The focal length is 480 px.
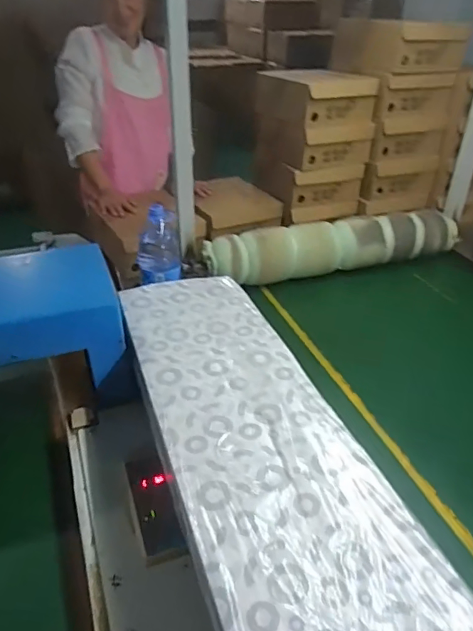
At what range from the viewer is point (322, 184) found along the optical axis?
142.2cm

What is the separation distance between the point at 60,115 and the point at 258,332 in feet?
3.14

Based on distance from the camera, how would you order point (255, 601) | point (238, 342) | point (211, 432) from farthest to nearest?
point (238, 342) → point (211, 432) → point (255, 601)

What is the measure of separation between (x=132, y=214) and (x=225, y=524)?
0.97 meters

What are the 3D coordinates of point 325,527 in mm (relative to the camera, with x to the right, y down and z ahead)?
(116, 278, 635)

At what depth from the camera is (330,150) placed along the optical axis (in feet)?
4.52

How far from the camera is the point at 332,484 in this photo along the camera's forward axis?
673mm

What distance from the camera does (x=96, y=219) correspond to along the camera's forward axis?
1.39 meters

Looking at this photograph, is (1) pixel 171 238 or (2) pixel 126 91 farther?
(2) pixel 126 91

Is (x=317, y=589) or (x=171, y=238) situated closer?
(x=317, y=589)

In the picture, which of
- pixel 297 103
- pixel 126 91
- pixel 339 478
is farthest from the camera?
pixel 126 91

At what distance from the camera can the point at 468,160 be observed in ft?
4.72

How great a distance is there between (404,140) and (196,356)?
0.98 m

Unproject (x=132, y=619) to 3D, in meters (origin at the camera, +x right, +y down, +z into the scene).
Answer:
(-0.145, 0.423, 0.674)

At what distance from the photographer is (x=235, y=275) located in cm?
128.9

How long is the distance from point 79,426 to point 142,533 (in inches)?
10.51

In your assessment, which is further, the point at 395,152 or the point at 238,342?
the point at 395,152

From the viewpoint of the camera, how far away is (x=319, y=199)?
1446 mm

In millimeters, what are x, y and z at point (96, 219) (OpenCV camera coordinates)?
(-399, -275, 1384)

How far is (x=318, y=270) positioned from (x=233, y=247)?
0.909 feet

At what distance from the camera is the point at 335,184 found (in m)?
1.44

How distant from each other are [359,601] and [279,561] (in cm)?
9.9

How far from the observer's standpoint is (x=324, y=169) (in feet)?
4.59
